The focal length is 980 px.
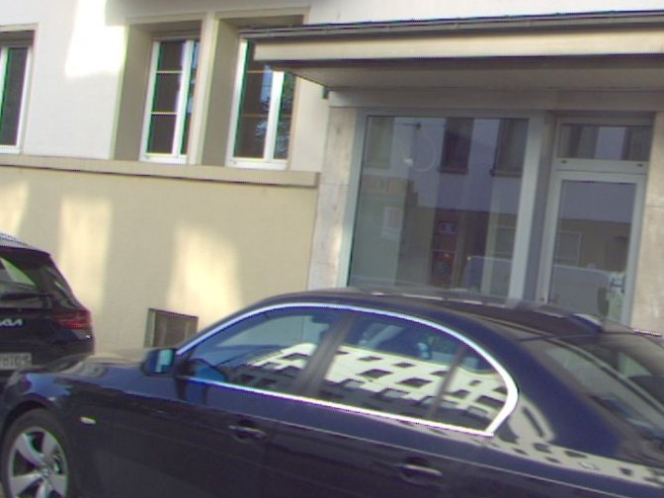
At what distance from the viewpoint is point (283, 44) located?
865 cm

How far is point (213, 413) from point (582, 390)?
1.91m

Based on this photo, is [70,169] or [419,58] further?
[70,169]

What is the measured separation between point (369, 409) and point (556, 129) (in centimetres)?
469

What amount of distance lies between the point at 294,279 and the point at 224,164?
191 centimetres

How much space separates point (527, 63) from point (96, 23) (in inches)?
262

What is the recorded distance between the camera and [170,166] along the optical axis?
1174 centimetres

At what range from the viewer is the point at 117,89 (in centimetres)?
1194

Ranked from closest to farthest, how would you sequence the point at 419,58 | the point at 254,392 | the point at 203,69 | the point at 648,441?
the point at 648,441
the point at 254,392
the point at 419,58
the point at 203,69

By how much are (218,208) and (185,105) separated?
1.64 metres

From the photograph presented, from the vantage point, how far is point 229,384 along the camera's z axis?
4.71m

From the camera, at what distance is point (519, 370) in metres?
3.61

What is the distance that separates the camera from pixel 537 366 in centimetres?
365

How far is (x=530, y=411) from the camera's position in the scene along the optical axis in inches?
138

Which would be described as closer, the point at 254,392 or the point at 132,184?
the point at 254,392

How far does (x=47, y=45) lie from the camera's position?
12.9 m

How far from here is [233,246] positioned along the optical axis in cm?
1032

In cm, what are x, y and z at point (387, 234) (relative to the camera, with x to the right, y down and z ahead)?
(57, -14, 969)

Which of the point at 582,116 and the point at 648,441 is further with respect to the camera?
the point at 582,116

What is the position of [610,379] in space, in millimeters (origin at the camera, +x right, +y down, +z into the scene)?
(1111, 506, 3776)

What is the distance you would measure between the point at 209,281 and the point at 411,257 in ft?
7.40

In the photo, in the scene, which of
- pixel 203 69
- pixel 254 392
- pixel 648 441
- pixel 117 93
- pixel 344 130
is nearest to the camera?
pixel 648 441

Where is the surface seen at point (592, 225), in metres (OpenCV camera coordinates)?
(3.57, -0.32, 13.06)
